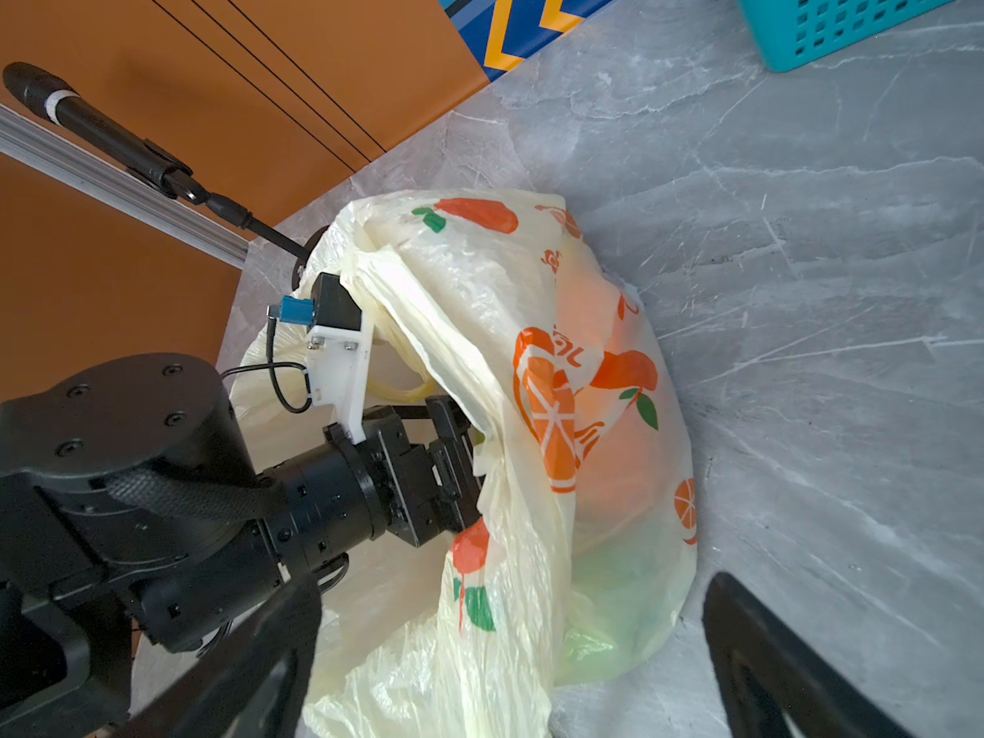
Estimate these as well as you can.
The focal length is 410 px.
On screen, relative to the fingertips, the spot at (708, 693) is lower.
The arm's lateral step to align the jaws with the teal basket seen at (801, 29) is 197 mm right.
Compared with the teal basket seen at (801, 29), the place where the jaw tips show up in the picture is lower.
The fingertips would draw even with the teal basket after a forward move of 272 mm.
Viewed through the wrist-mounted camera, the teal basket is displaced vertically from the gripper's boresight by 146 mm up.
